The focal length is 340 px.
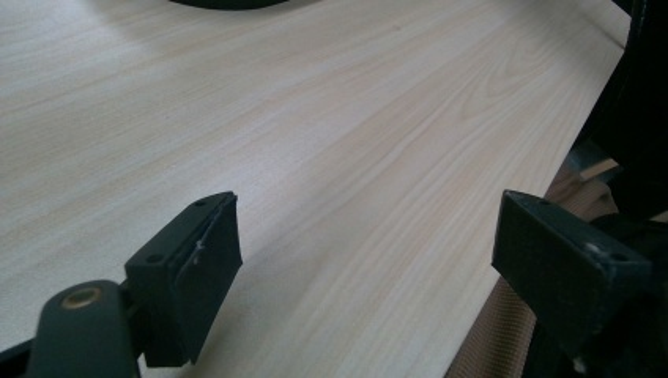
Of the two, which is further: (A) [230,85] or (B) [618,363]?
(A) [230,85]

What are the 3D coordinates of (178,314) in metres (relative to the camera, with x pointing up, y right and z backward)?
(-0.024, -0.030, -0.066)

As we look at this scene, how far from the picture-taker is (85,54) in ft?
0.49

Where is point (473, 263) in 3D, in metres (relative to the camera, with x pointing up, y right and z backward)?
(-0.038, 0.071, -0.173)

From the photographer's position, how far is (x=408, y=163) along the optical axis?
189 mm

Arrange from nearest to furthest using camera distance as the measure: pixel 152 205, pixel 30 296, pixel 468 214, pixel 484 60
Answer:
pixel 30 296 → pixel 152 205 → pixel 468 214 → pixel 484 60

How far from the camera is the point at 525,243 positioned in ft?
0.27

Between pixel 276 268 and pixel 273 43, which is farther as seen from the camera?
pixel 273 43

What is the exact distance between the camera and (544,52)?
0.31 meters

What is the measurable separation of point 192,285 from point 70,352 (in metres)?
0.02

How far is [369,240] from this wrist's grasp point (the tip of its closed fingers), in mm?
49

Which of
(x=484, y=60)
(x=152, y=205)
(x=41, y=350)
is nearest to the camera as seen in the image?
(x=41, y=350)

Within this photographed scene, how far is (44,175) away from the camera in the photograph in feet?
0.41

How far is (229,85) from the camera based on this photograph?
6.72 inches

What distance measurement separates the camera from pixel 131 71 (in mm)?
155

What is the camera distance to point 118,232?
124 millimetres

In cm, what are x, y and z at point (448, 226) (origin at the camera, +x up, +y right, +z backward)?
(-1.9, 6.0, -17.9)

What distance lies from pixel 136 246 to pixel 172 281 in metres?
0.07

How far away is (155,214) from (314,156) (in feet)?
0.25

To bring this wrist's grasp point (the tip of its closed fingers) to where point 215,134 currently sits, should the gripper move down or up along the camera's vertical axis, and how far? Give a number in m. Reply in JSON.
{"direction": "up", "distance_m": 0.032}

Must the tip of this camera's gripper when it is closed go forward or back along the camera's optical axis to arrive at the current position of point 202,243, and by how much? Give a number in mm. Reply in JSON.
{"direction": "back", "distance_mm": 38}

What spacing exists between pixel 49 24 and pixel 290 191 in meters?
0.13

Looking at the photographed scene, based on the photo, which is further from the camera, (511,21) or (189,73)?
(511,21)

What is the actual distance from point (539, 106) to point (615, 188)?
0.949 ft

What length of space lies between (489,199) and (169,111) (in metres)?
0.17

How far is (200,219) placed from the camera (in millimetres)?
81

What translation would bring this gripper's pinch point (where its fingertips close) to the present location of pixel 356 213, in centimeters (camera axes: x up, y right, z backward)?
(-0.4, 0.1, -4.9)
